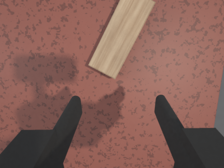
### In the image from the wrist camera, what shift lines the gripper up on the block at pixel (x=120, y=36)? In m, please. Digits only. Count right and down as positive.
(0.004, -0.053)

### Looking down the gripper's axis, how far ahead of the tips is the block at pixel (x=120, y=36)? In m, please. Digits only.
0.084

